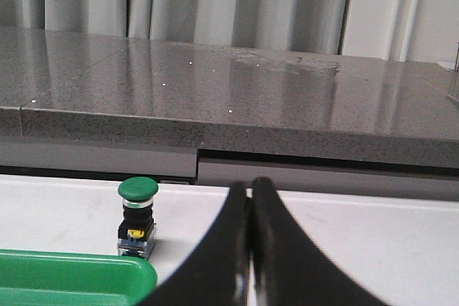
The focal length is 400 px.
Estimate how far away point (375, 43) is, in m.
1.149
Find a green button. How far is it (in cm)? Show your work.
Location: (139, 187)
Edge pixels: (119, 189), (157, 189)
Size in pixels = 157 − 119 = 38 px
Physical size ≈ 3.6 cm
Depth = focal length × physical size ÷ size in pixels = 400 × 3.6 ÷ 38 = 37.9 cm
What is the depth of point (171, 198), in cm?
52.8
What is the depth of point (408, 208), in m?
0.558
